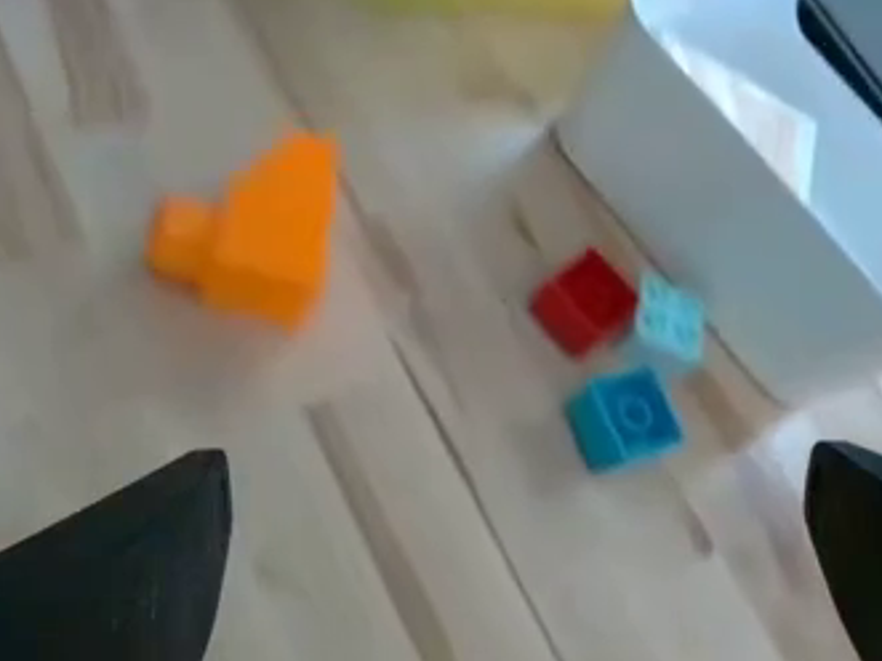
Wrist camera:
If a hand at the photo's centre retreats from the dice seen at column 667, row 339, does it go left or right?
left
Would the NumPy slice img[:, img.shape[1] // 2:] include the blue brick seen at column 627, row 427?
yes
